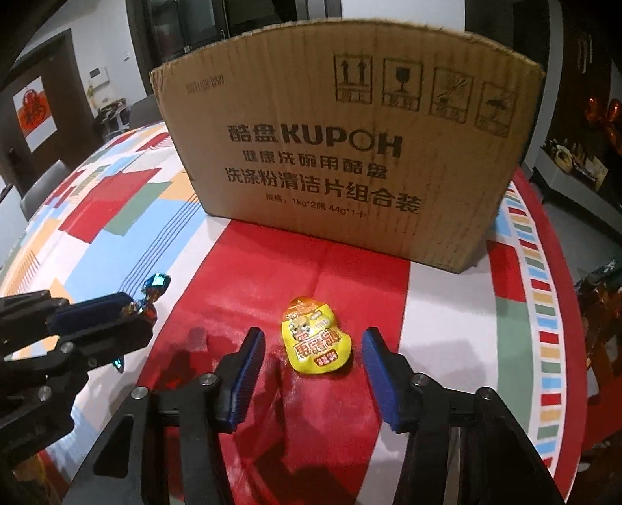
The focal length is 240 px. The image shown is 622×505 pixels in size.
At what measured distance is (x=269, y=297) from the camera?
160mm

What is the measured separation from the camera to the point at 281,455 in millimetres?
94

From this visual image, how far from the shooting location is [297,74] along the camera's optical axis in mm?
93

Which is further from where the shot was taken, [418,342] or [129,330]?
[418,342]

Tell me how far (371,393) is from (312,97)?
156 mm

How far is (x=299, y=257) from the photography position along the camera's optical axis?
180mm

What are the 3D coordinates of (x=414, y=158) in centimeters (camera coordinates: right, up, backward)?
(5.1, 4.7, -10.6)

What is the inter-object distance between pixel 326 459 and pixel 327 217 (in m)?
0.150

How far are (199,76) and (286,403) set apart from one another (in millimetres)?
195

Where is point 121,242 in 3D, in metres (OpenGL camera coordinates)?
(-0.219, 0.015, -0.219)

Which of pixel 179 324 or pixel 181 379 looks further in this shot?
pixel 179 324

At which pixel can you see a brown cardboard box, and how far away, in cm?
[349,154], 12.0 cm

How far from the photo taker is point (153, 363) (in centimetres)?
13.1

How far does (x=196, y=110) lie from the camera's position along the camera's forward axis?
126 millimetres

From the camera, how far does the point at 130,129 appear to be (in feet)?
2.454

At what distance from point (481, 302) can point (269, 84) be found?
0.190m

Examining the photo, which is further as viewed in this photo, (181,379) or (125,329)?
(181,379)

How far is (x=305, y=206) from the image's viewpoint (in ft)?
0.539

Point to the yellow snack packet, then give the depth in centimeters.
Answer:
(316, 339), 12.0 centimeters
